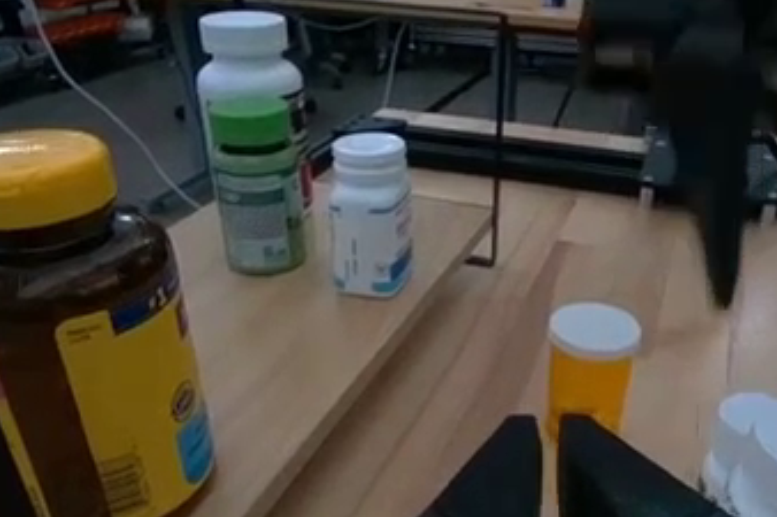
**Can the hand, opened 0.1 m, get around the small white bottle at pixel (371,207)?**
yes

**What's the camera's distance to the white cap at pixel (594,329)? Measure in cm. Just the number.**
36.5

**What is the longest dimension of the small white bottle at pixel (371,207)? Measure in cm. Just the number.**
9.0

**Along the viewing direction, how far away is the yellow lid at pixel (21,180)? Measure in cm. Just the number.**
20.8

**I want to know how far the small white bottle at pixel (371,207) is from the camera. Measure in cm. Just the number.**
39.9

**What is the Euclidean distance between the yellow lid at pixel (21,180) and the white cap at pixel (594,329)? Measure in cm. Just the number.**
24.5

